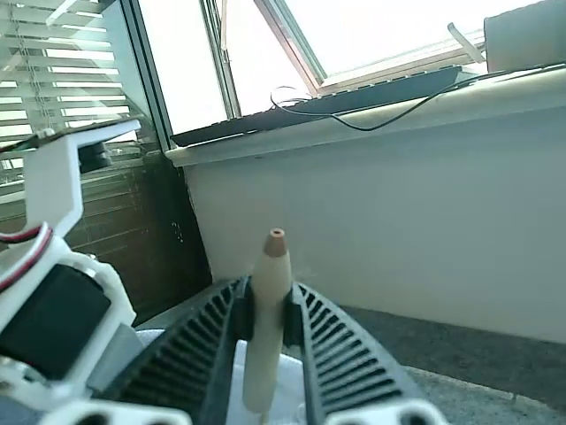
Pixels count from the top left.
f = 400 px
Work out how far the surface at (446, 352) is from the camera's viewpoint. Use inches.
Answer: 16.8 inches
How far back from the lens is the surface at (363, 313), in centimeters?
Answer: 54.4 centimeters
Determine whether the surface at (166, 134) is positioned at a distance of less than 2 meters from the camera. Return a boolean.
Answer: true
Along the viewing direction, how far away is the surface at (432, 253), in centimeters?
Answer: 47.0 centimeters
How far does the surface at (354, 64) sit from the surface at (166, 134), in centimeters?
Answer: 37.2 centimeters
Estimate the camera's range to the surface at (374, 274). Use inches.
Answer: 20.9 inches
